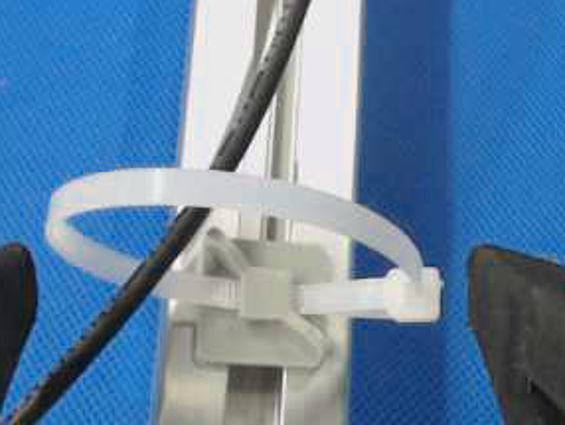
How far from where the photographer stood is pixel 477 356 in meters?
0.232

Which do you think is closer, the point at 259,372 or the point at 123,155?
the point at 259,372

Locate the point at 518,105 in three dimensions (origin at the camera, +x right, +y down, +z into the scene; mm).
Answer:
(47, -21, 255)

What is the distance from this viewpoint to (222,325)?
0.643ft

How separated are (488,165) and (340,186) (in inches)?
1.73

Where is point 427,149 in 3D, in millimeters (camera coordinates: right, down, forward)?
(28, -12, 249)

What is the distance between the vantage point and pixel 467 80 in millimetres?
256

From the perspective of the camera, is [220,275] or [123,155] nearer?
[220,275]

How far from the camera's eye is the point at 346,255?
19.9cm

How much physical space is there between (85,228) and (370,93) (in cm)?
6.2

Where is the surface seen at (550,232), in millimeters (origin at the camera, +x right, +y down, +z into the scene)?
(51, 4, 244)

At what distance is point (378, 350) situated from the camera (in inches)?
9.08

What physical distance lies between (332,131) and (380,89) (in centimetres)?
3.4

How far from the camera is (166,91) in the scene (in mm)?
249

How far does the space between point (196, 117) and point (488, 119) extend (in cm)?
6.5

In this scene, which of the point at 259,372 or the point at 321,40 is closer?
the point at 259,372

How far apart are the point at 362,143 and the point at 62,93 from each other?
0.059 metres

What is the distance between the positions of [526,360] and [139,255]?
0.372ft

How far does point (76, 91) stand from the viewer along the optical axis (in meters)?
0.247

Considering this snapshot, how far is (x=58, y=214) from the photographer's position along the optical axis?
0.529 feet

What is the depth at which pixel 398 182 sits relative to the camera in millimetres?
245
